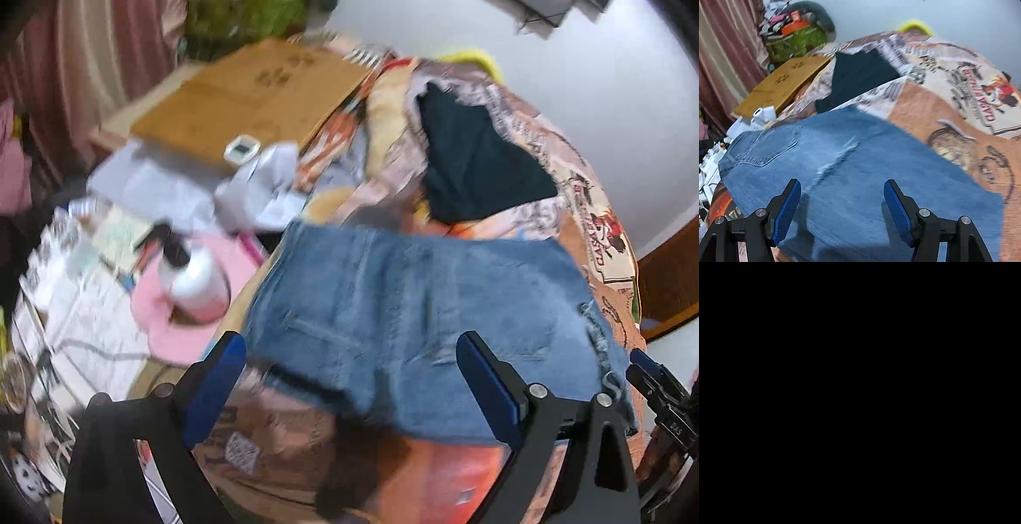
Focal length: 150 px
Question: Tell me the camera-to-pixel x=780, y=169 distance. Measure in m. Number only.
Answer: 0.18

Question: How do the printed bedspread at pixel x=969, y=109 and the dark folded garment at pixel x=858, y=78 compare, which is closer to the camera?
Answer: printed bedspread

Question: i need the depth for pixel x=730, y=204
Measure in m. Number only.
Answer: 0.15

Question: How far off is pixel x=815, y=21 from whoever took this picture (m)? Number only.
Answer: 1.23

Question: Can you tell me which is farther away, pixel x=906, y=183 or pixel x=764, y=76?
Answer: pixel x=764, y=76

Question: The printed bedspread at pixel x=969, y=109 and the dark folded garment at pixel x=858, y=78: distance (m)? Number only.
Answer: 0.35

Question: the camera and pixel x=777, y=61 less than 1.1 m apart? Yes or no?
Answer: no

